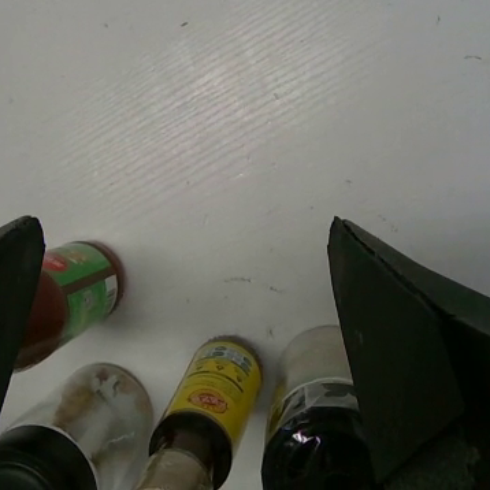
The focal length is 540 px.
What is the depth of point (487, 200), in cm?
30.0
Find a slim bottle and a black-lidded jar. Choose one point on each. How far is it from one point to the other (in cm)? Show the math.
Slim bottle: at (199, 431), depth: about 22.3 cm
Black-lidded jar: at (314, 438), depth: about 21.0 cm
Offset across the image: about 4.6 cm
Depth offset = 22.3 - 21.0 = 1.3 cm
Total distance = sqrt(offset across the image^2 + depth offset^2) = sqrt(4.6^2 + 1.3^2) = 4.8 cm
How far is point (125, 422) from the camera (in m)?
0.31
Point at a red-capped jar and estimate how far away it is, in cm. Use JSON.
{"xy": [80, 288], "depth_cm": 28.1}
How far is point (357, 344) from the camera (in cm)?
12.1
